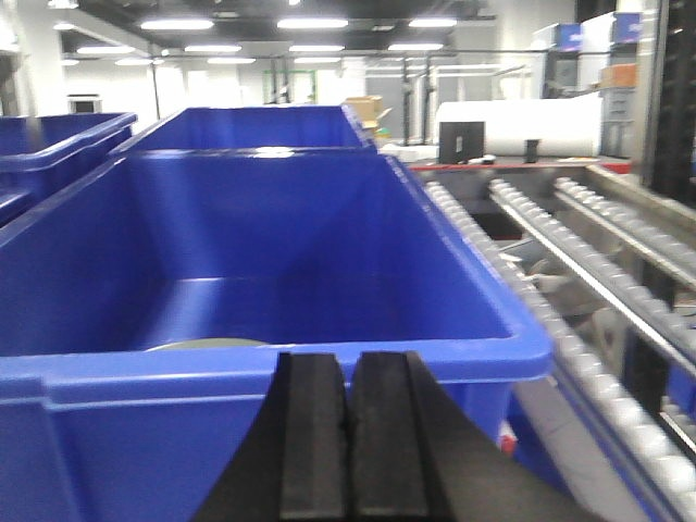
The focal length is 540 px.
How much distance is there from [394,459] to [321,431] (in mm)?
13

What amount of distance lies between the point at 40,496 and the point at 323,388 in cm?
25.6

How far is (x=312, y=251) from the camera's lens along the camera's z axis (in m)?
0.712

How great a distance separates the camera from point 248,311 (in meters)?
0.632

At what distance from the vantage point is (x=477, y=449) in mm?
82

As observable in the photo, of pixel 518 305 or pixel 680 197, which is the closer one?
pixel 518 305

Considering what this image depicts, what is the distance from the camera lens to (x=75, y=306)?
0.499 metres

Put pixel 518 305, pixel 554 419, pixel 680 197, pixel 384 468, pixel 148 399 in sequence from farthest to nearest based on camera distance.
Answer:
pixel 680 197 > pixel 554 419 > pixel 518 305 > pixel 148 399 > pixel 384 468

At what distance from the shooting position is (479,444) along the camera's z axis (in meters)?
0.084

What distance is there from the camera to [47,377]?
0.249 metres

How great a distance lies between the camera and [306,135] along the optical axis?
1122 mm

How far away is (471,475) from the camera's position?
75 mm

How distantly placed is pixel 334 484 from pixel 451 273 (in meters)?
0.321

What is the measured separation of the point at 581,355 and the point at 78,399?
48.7cm

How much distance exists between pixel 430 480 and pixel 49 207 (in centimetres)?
49.5

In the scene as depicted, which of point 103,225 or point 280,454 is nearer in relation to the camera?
point 280,454

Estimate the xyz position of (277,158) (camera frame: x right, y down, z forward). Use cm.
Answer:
(-8.8, -10.5, 67.2)

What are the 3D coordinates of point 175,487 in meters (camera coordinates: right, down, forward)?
(-0.089, 0.127, 0.280)

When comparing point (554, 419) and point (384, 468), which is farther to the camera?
point (554, 419)

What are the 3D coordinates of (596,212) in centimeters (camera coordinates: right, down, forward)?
(47.5, -5.7, 104.3)

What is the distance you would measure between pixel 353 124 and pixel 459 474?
88.2cm

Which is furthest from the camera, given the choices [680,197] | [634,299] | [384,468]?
[680,197]

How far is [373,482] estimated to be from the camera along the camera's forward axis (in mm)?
79
